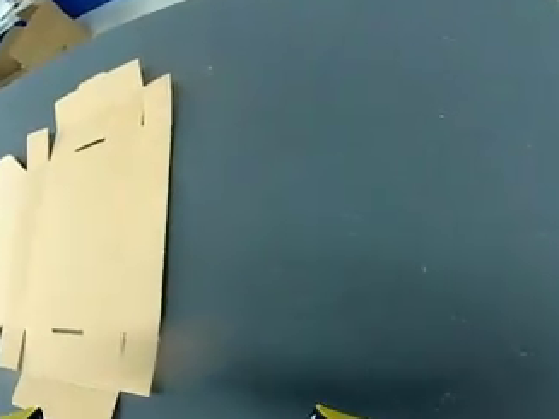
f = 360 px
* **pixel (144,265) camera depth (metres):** 0.264
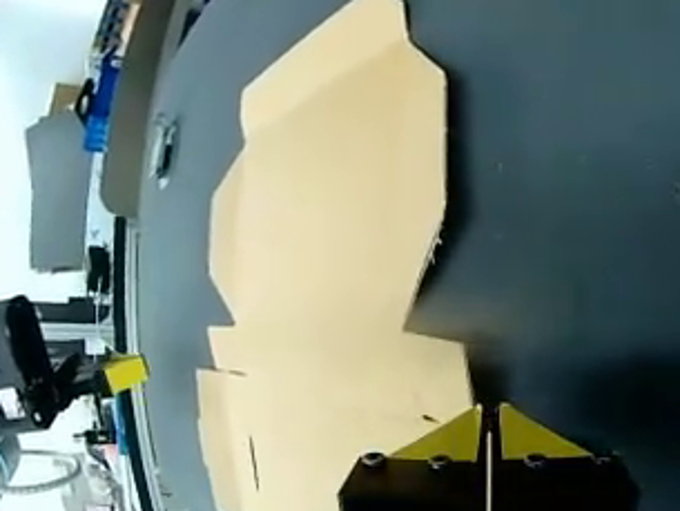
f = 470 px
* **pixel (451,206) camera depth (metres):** 0.180
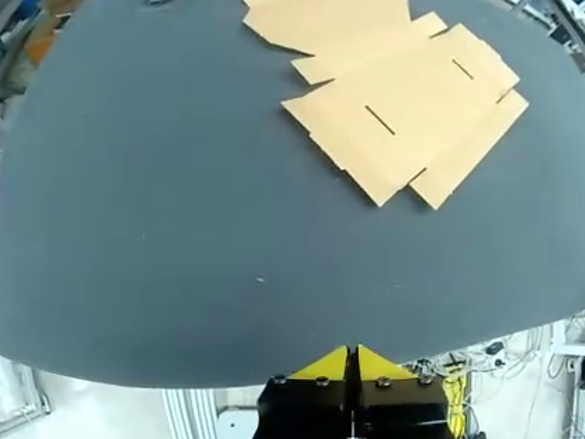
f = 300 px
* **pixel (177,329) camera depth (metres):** 0.222
